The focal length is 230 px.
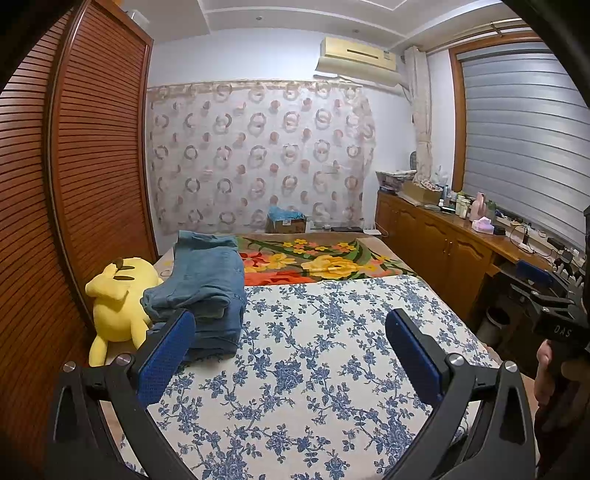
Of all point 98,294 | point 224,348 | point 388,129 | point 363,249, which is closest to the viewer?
point 224,348

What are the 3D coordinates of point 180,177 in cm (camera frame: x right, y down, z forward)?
(-108.7, -71.1, 201.8)

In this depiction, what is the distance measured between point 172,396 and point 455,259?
172.1 centimetres

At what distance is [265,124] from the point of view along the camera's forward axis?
193.4cm

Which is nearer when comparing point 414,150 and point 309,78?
point 309,78

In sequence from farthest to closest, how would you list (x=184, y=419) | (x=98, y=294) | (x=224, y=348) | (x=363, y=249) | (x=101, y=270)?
(x=363, y=249)
(x=101, y=270)
(x=98, y=294)
(x=224, y=348)
(x=184, y=419)

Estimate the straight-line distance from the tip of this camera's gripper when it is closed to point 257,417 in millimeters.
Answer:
244

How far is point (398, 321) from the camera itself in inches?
3.73

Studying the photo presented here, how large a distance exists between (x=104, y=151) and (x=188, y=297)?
0.918m

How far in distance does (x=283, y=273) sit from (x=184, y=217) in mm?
1534

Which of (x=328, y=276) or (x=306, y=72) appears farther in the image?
(x=306, y=72)

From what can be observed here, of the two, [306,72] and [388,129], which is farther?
[388,129]

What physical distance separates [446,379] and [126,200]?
1313 millimetres

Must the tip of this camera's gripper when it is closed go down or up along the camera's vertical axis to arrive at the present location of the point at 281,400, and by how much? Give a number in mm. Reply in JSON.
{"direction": "down", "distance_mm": 191}

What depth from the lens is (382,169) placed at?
2.238 meters

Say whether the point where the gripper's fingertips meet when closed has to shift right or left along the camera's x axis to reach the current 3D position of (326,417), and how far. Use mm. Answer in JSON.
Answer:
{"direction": "right", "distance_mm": 54}

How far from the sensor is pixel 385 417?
246 millimetres

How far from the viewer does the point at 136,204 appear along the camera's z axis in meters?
1.074

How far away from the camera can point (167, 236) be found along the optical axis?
2234 millimetres

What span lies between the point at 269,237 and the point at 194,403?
1.381m

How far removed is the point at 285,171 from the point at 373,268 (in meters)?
1.345

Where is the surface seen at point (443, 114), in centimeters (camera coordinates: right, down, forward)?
(149.9, -130.4, 154.5)

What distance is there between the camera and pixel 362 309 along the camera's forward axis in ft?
1.607

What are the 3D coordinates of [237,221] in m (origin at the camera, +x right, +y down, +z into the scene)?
(-0.526, -0.279, 2.270)

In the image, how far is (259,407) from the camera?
0.273 meters

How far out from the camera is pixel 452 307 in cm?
132.2

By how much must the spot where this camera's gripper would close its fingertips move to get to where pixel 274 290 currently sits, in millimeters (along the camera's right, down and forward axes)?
(-36, 67, 428)
